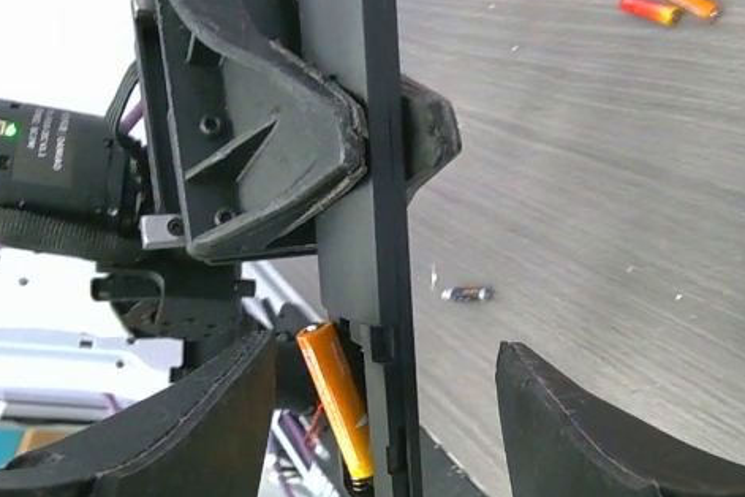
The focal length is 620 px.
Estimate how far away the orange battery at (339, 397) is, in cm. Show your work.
Actual size ≈ 4.4 cm
Endpoints: (313, 324), (370, 479)
Size in the image = √((370 - 313)² + (479 - 324)²) = 165 px
Depth = focal length · actual size / size in the image = 620 · 4.4 / 165 = 16.5 cm
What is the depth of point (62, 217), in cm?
25.1
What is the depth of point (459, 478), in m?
0.429
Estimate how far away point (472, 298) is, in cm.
44.5
